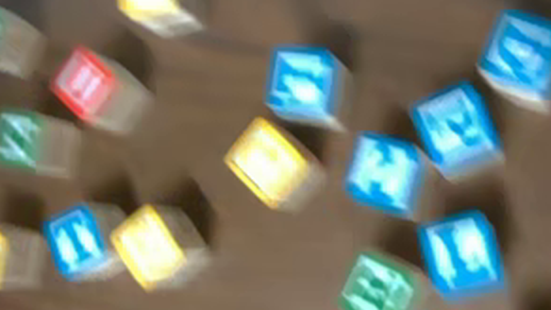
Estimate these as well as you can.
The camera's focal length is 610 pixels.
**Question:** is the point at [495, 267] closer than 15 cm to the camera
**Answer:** no

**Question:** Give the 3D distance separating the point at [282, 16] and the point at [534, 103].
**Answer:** approx. 14.5 cm

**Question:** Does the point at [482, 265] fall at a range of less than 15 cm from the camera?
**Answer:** no

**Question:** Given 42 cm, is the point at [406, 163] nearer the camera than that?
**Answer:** yes

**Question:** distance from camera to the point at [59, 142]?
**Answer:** approx. 38.0 cm

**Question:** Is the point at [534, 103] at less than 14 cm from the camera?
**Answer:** no

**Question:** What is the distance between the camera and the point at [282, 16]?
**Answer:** approx. 35.0 cm

